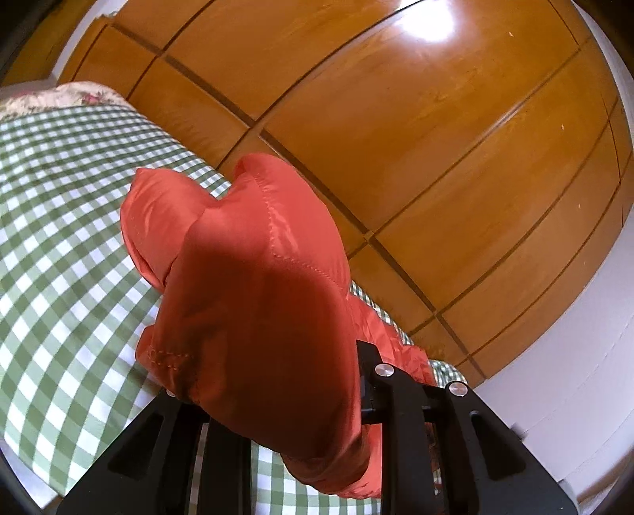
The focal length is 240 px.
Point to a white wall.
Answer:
[575, 376]

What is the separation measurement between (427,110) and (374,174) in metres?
0.219

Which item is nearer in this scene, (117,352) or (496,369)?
(117,352)

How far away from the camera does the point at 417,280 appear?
69.3cm

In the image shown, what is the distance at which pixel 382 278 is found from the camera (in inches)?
27.43

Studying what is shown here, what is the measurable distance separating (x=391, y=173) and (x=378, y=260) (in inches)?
9.61

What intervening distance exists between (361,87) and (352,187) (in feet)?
0.819

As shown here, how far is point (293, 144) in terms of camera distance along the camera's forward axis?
0.518m

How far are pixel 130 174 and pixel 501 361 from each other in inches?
62.21

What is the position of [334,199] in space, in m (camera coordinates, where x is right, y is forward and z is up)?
(0.042, 0.587, 0.160)

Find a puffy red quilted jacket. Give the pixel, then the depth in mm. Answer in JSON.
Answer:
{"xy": [258, 277], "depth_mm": 54}

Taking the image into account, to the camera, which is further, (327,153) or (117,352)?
(327,153)

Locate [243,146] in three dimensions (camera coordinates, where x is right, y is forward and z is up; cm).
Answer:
(-17.7, 51.9, 28.4)

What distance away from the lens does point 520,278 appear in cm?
68.1

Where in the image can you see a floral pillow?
(60, 97)

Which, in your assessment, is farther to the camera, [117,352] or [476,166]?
[476,166]

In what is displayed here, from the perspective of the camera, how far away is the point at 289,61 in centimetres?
40.6

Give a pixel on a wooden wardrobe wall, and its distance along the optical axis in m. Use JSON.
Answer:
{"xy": [436, 159], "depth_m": 0.514}

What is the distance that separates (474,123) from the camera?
457mm

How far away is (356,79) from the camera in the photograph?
0.424 m

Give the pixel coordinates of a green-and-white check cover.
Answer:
[60, 238]

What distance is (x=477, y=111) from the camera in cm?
43.9
